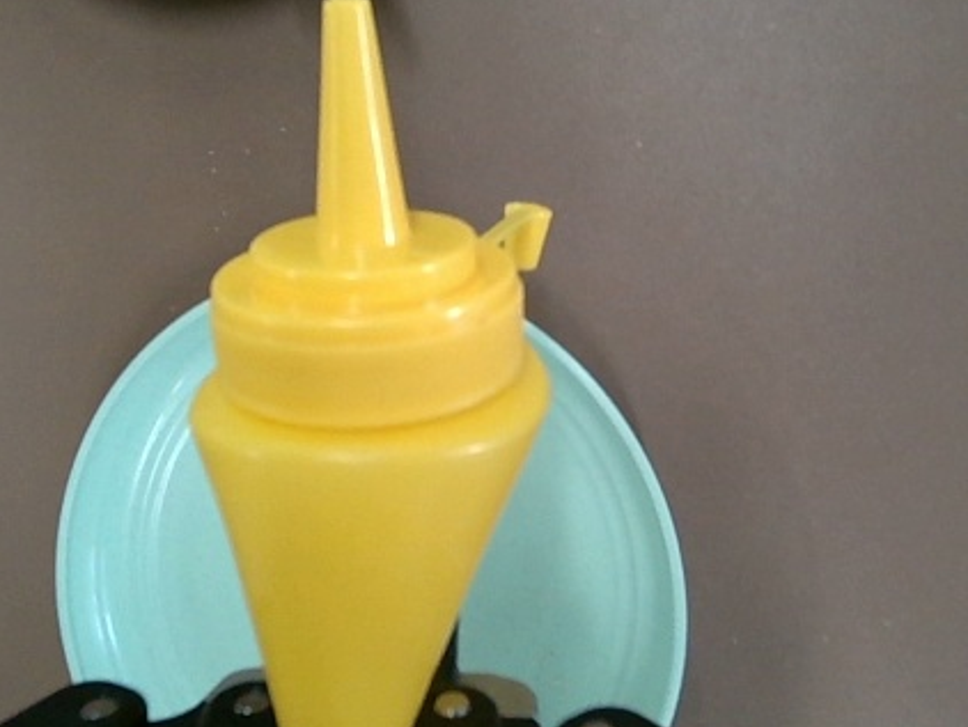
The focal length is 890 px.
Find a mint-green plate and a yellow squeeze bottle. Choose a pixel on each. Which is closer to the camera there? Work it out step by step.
Mint-green plate: pixel (579, 611), depth ≈ 26.4 cm
Yellow squeeze bottle: pixel (375, 400), depth ≈ 9.5 cm
Depths: 9.5 < 26.4
Answer: yellow squeeze bottle
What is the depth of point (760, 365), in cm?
26.2
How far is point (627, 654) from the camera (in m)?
0.26
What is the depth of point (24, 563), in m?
0.32
